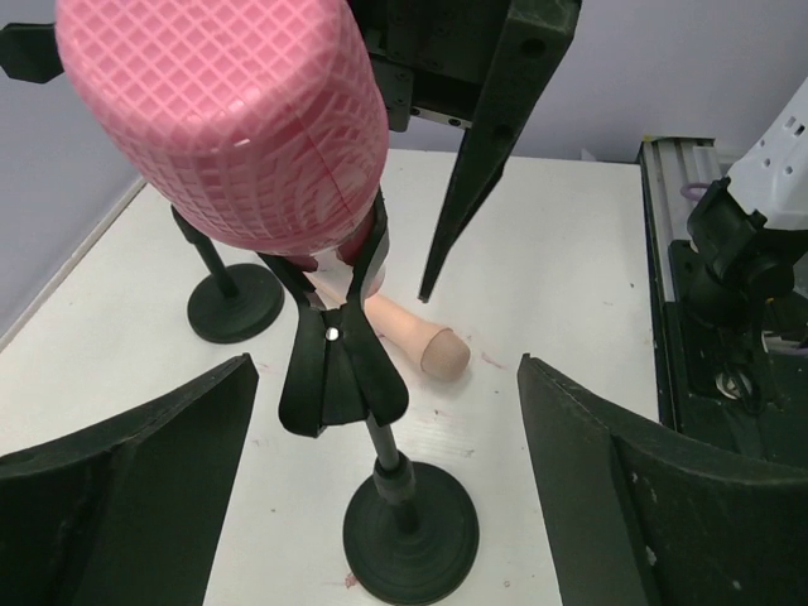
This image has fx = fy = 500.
Prompt: If the gripper were to line up with the stand at column 332, row 368, would it shift left or right?
Response: left

